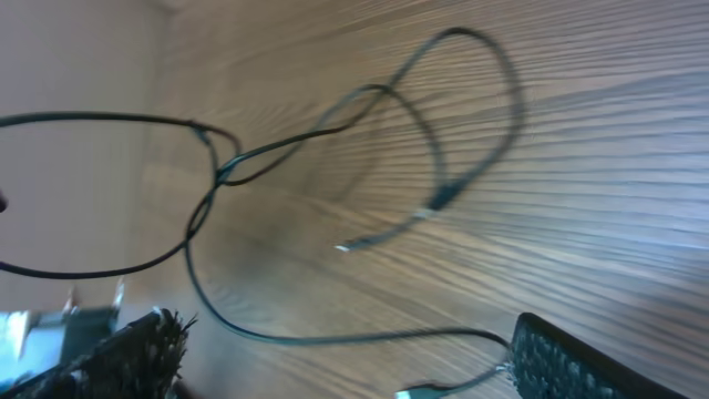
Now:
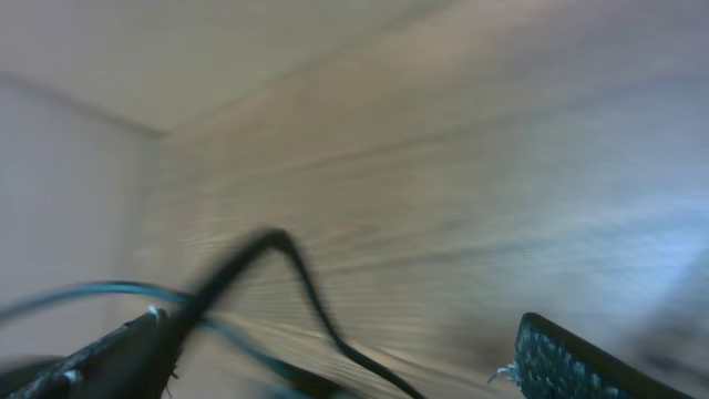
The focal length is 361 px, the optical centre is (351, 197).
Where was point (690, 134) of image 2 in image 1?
out of view
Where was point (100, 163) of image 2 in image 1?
[118, 35]
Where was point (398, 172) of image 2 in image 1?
[397, 42]
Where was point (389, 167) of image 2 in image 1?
[389, 38]
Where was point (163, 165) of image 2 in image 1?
[180, 41]
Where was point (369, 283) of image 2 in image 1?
[357, 151]
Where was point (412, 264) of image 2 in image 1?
[398, 133]
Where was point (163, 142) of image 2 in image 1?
[179, 17]
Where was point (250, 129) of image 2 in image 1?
[262, 0]
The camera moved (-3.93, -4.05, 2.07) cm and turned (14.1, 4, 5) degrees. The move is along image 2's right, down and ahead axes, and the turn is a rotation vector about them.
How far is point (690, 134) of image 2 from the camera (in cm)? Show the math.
Same point in image 1: out of view, so can't triangulate
Depth: about 23.2 cm
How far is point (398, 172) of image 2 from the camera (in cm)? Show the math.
Same point in image 1: (397, 42)
Lens distortion: small
Corrected for the turn = (397, 42) rotated by (-14.1, -4, -5) degrees = (360, 137)
Shift in x = 360 - 398 = -38 px
Pixels from centre = 360 - 351 = 9 px
Depth = (focal length * move right - pixels from centre * move ahead) / shift = (361 * (-3.93) - 9 * 2.07) / (-38) = (-1418.73 - 18.63) / (-38) = -1437.36 / (-38) = 37.8 cm
